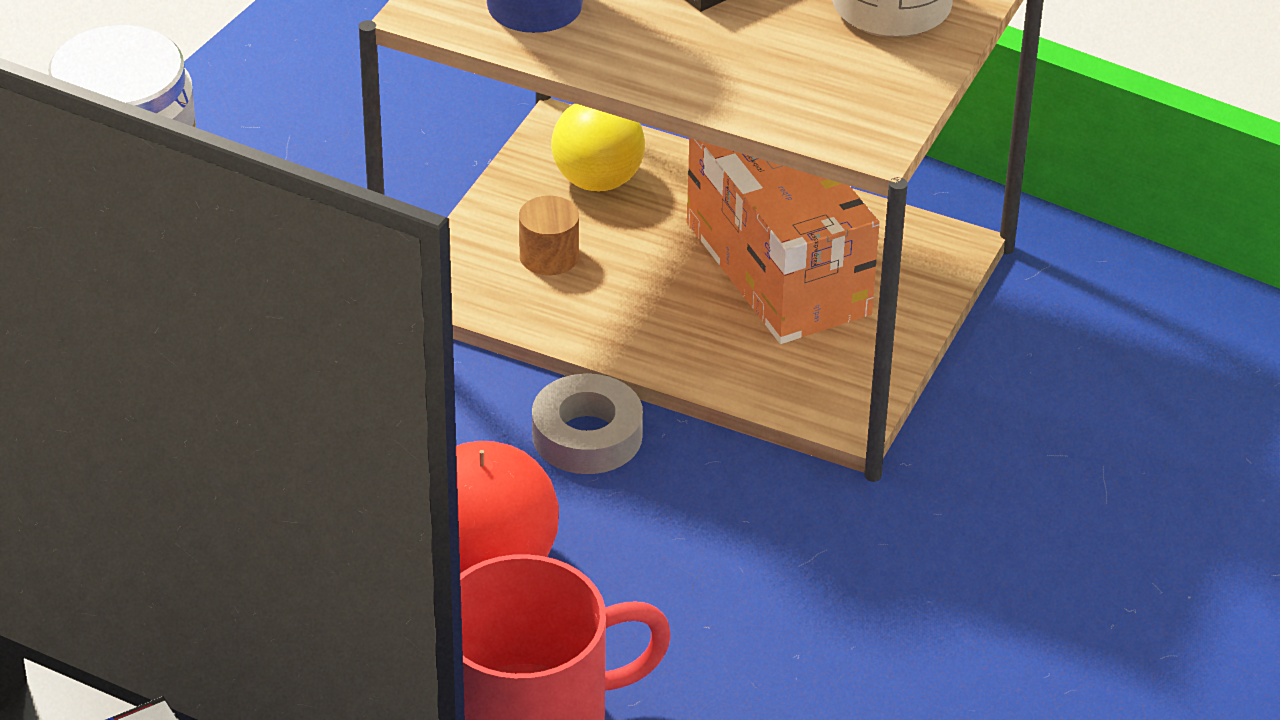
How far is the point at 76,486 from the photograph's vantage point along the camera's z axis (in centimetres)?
155.1

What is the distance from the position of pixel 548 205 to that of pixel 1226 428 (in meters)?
0.416

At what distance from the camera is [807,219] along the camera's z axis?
6.276 feet

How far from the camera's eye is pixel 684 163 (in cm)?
206.4

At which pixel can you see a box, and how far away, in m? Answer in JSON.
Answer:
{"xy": [784, 239], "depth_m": 1.900}

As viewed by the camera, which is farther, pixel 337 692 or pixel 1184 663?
pixel 1184 663

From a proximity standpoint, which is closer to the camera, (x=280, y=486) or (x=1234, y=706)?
(x=280, y=486)

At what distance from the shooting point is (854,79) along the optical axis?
180.1cm

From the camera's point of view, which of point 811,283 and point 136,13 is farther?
point 136,13

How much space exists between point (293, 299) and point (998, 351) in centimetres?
66.6

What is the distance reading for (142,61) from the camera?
6.499 ft

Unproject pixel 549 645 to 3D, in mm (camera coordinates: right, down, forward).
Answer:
(-47, 149, 1753)

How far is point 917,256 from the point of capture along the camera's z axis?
2002 millimetres

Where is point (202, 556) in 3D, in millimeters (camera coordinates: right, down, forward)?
(-201, 90, 1537)

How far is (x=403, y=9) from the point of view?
1841mm

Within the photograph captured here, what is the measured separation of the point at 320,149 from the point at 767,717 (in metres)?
0.536

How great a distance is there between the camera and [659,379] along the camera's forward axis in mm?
1919

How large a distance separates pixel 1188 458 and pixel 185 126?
2.420 feet
